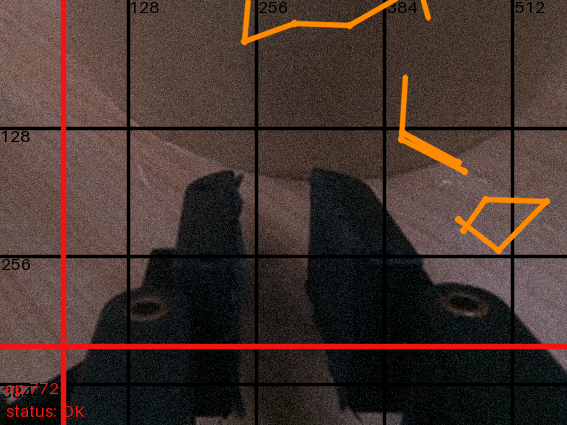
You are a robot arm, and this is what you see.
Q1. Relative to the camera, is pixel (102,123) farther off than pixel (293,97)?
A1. Yes

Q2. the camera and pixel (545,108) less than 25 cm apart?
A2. Yes

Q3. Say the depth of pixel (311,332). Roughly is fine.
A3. 11 cm

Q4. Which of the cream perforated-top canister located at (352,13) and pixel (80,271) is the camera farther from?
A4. Pixel (80,271)

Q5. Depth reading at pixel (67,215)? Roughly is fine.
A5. 12 cm

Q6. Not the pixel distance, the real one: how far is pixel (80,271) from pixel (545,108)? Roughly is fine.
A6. 11 cm

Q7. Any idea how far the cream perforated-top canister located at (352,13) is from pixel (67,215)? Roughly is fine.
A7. 7 cm

